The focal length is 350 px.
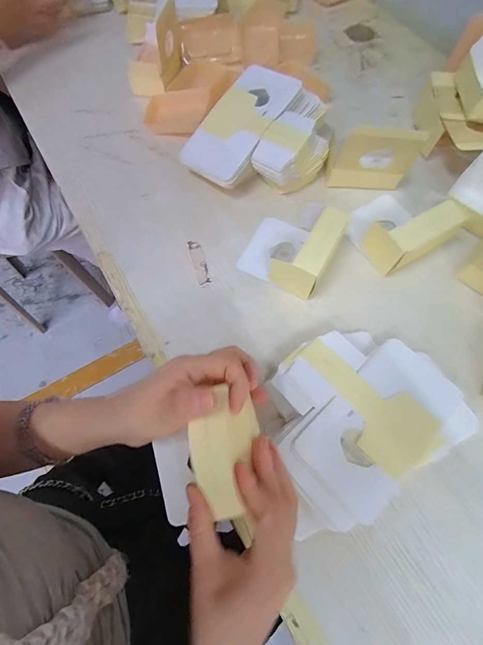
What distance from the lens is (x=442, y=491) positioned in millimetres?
354

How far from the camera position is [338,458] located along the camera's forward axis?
339 millimetres

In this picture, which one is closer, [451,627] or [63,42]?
[451,627]

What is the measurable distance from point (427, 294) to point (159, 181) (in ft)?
1.33

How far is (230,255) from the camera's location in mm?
461

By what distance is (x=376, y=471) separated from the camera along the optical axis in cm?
33.2

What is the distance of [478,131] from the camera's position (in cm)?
46.5

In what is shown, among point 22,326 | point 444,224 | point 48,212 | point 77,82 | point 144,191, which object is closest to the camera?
point 444,224

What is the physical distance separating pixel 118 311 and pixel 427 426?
1099 millimetres

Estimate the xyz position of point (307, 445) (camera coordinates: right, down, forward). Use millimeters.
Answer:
(66, 122, 344)

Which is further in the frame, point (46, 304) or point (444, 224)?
point (46, 304)

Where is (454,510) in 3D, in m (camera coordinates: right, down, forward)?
(0.215, 0.190, 0.349)

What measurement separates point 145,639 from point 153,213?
0.52 meters

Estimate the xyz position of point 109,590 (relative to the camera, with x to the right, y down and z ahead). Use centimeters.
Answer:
(-11.8, 24.1, 31.1)

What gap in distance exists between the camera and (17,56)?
2.074 ft

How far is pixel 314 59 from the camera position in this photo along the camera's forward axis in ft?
1.98

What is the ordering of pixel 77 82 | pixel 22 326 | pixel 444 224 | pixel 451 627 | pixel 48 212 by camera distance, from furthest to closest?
pixel 22 326
pixel 48 212
pixel 77 82
pixel 444 224
pixel 451 627

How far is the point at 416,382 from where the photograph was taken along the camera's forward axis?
0.37 m

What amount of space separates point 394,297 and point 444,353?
0.09 metres

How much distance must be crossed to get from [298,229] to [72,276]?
3.441 ft

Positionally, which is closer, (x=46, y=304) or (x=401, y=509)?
(x=401, y=509)

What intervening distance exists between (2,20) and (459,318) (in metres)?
0.82

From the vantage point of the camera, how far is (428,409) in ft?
1.18
